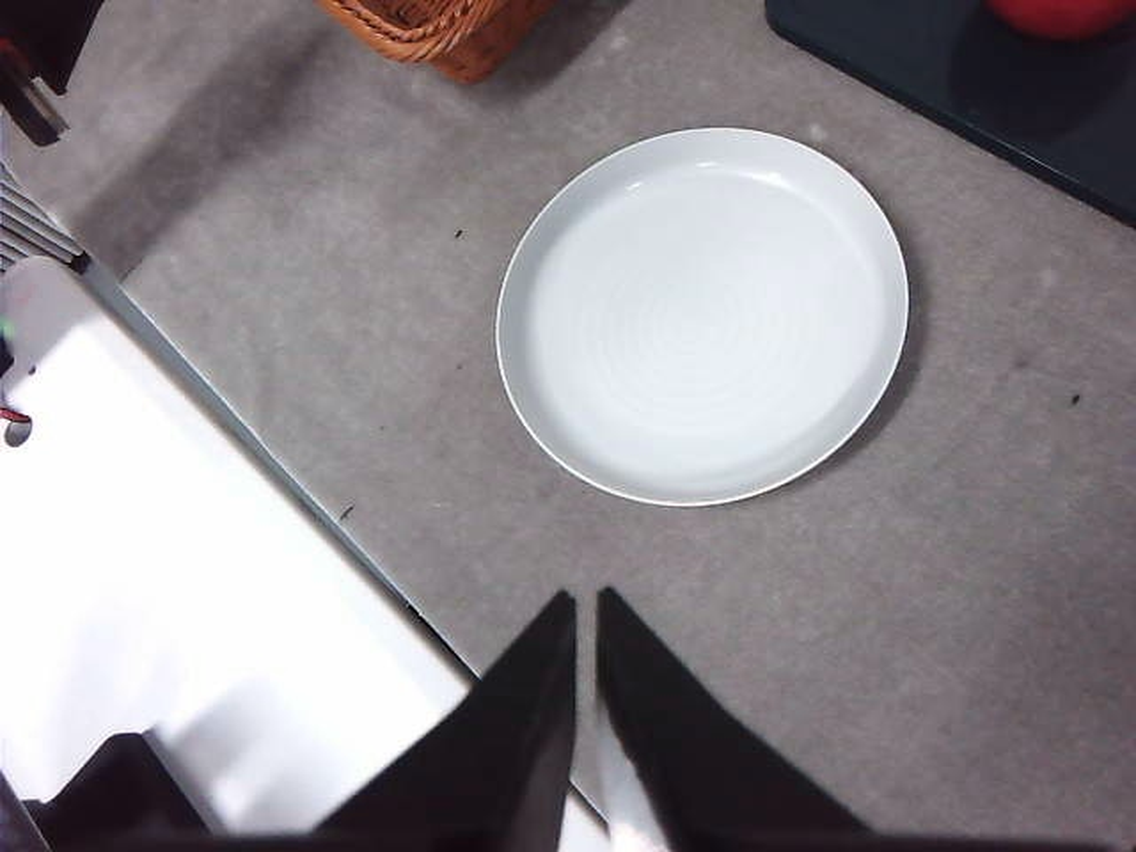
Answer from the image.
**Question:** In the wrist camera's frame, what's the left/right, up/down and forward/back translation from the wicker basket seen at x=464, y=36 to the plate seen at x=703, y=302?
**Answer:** Right: 115mm, then down: 131mm, then back: 14mm.

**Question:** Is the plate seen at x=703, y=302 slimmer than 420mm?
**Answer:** Yes.

